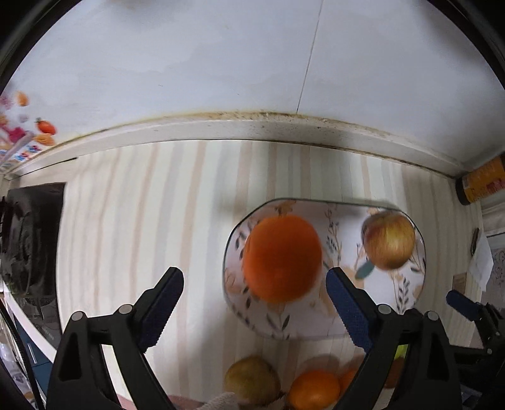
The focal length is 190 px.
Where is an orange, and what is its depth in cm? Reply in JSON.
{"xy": [283, 254], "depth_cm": 14.9}
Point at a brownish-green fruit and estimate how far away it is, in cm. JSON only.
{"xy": [248, 379], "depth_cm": 14.7}
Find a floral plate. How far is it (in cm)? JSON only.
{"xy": [311, 316], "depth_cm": 19.7}
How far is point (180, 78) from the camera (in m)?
0.162
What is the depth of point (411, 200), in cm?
23.7
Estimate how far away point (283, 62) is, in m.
0.143
